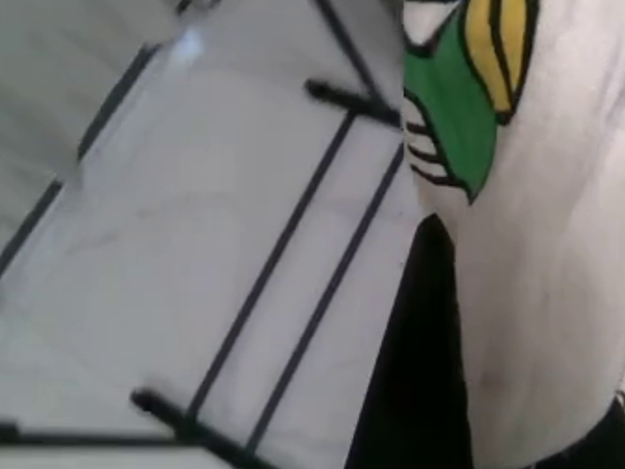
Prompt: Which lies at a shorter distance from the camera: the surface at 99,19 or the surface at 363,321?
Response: The surface at 363,321.

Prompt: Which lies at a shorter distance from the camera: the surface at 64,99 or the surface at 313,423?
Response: The surface at 313,423.

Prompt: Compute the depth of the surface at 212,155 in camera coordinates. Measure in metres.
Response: 1.37 m.

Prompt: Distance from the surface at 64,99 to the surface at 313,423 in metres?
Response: 0.89 m.

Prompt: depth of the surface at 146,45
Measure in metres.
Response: 1.50 m.

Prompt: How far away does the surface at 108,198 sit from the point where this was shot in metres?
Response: 1.43 m.

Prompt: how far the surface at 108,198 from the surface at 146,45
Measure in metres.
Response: 0.37 m.

